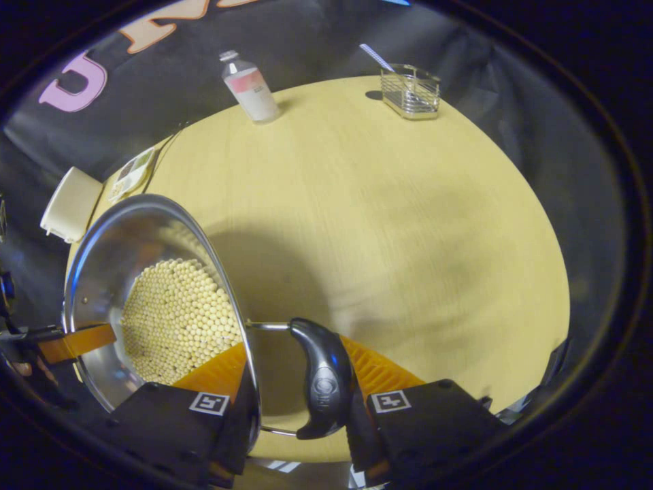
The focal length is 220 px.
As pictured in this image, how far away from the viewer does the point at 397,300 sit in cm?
20.5

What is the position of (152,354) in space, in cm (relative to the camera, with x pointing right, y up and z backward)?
(-17.9, -13.2, -14.8)

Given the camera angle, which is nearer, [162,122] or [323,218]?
[323,218]

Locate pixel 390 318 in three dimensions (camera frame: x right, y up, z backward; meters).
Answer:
(0.065, -0.080, -0.200)

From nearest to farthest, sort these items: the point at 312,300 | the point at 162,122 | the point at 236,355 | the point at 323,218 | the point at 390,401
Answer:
the point at 390,401
the point at 236,355
the point at 312,300
the point at 323,218
the point at 162,122

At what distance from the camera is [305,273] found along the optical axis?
230 mm

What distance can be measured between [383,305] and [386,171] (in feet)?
0.61

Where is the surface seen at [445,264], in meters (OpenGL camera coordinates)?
(0.128, -0.022, -0.210)

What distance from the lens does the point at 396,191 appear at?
0.25m

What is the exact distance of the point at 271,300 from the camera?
0.730ft

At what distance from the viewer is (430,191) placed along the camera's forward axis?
0.803 ft

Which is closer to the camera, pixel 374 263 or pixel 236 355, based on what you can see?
pixel 236 355

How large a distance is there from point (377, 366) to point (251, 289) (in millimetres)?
176

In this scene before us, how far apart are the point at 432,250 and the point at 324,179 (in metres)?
0.17

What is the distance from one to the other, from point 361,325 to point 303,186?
0.655 ft

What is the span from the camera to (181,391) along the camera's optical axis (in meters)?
0.05

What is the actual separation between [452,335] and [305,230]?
0.21 meters

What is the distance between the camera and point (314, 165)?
0.937 ft

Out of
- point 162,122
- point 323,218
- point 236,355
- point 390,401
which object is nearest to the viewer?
point 390,401

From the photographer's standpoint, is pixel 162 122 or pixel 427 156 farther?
pixel 162 122

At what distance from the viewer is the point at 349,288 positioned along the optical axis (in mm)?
217

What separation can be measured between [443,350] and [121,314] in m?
0.37

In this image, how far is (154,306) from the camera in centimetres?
16.8
